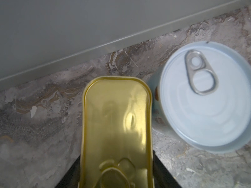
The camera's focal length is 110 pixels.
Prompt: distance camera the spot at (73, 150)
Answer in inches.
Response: 4.6 inches

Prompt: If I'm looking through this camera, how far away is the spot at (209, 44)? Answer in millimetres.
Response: 87 millimetres

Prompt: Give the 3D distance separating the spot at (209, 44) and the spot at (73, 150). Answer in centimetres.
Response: 16.0 centimetres

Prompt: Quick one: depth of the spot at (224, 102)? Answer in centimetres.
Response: 8.3 centimetres

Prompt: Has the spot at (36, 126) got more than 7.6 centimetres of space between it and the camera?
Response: yes

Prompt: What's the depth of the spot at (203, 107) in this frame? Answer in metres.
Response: 0.080 metres

